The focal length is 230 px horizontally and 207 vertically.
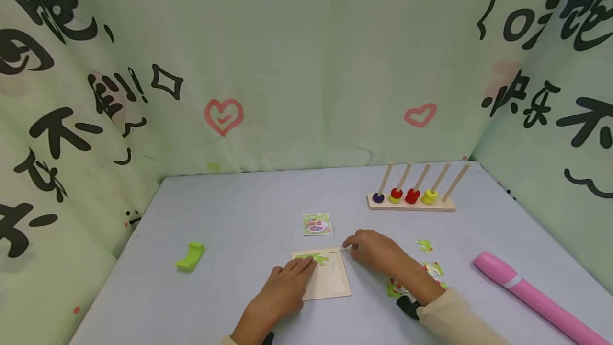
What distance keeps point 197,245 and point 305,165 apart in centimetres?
38.8

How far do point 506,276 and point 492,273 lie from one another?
2.0 centimetres

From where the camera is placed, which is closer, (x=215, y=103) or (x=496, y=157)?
(x=215, y=103)

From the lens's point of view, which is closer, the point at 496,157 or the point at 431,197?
the point at 431,197

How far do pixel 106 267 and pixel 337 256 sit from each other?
506 mm

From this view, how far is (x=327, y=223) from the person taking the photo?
58.5 cm

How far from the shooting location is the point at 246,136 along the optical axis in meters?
0.652

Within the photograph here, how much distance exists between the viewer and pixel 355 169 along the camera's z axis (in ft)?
2.424

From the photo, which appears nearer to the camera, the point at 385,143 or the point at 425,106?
the point at 425,106

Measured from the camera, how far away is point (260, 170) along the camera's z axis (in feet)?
2.458

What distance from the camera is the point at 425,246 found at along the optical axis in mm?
523

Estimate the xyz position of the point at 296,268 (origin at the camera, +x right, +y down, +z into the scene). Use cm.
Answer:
(-0.3, 20.9, 45.6)

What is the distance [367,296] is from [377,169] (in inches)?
16.04

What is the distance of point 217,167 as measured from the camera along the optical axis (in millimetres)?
721

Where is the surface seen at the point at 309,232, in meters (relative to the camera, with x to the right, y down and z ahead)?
(0.026, 0.162, 0.565)

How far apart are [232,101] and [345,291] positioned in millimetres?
548

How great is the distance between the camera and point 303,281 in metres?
0.420

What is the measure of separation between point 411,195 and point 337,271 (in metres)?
0.286

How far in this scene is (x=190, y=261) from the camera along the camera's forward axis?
1.612 feet

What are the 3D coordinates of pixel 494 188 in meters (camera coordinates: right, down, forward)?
(0.549, 0.051, 0.654)

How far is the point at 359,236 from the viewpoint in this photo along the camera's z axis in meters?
0.467
